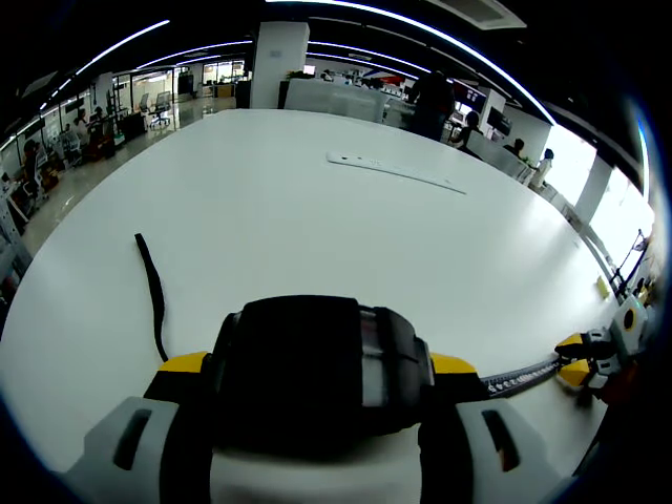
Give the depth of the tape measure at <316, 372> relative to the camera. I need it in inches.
2.1 in
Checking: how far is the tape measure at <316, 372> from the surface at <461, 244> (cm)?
26.9 cm
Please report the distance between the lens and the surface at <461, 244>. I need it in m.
0.249 m
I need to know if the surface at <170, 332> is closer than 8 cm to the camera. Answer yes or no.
no
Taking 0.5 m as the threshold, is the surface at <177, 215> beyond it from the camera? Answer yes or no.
no
